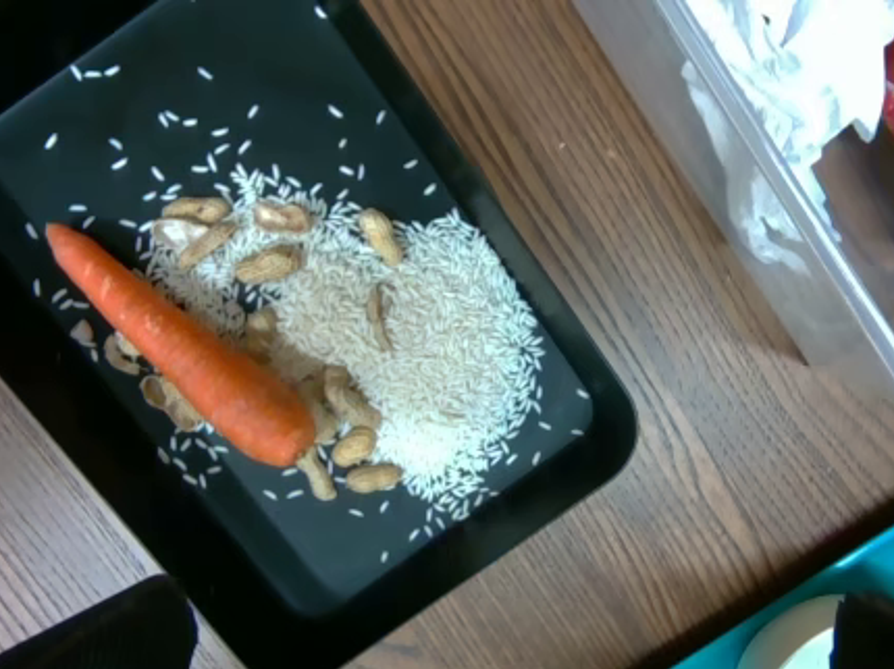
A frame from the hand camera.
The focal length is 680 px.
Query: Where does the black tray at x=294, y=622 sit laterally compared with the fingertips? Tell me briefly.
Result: Around 4.0 in to the left.
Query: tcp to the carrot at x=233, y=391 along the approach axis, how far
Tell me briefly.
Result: Approximately 6.4 in.
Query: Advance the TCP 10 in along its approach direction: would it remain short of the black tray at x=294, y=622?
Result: No
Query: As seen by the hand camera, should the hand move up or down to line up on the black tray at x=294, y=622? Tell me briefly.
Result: Down in the wrist-cam view.
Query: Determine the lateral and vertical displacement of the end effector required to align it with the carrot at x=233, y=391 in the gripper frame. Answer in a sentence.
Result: It's 4.3 in to the left and 1.9 in down in the gripper's frame.
